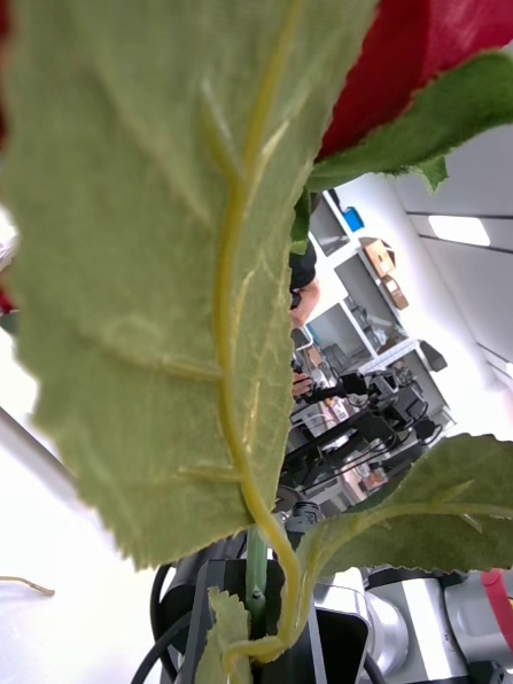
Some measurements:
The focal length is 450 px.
(1) Please compute the straight-line distance between pixel column 68, row 495 and pixel column 428, row 332. Use centimetres. Reply in plain English.
Solution: Roughly 569.6cm.
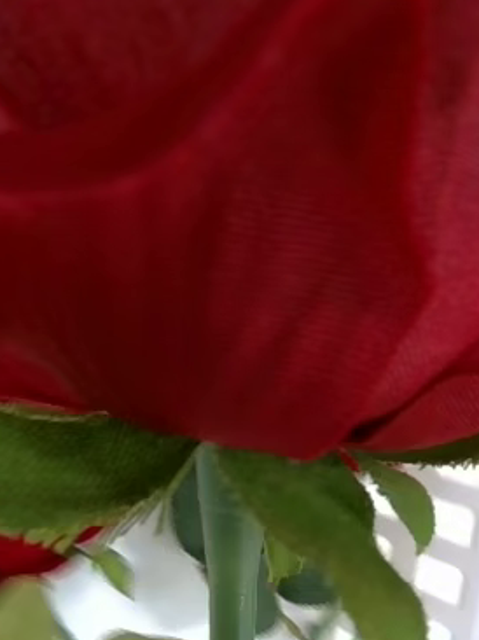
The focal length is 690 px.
(2) Please compute the straight-line distance between pixel column 296, row 623 and pixel column 471, row 478. Use centimetres. Reply in plain English.
Solution: Roughly 10.7cm.
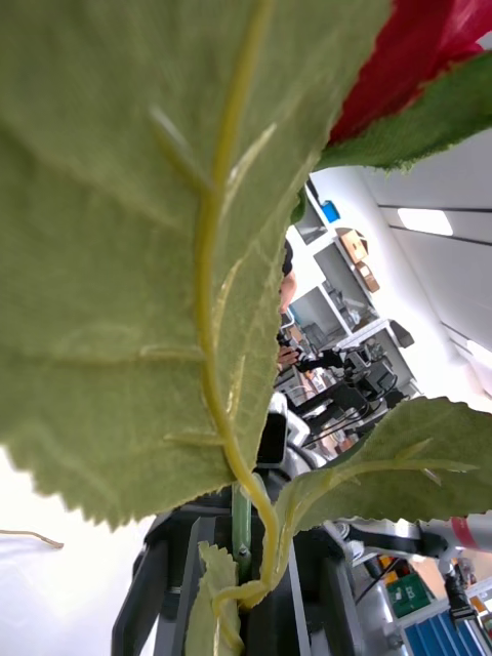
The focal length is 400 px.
(3) Please compute the straight-line distance between pixel column 308, row 271 and pixel column 364, row 236. Use centimetres. Reply in plain English.
Solution: Roughly 267.6cm.
